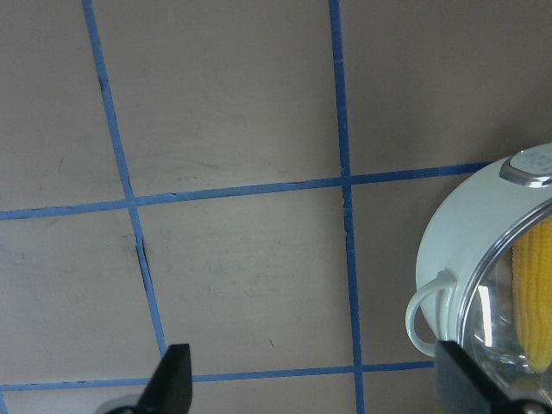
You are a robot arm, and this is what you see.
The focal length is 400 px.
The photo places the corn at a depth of 35.1 cm.
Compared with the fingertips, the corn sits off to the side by 21.1 cm to the right.
